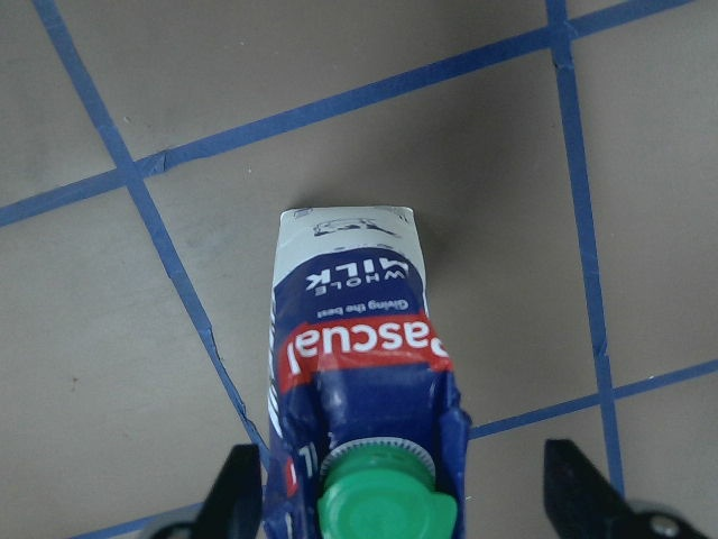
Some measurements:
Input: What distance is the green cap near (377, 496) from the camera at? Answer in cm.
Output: 12.8 centimeters, roughly.
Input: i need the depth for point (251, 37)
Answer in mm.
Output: 256 millimeters, roughly.
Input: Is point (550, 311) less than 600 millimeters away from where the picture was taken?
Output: Yes.
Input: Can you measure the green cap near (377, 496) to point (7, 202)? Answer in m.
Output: roughly 0.267 meters
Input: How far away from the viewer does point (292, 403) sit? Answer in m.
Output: Looks like 0.133 meters.
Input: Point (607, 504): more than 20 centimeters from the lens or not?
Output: No.
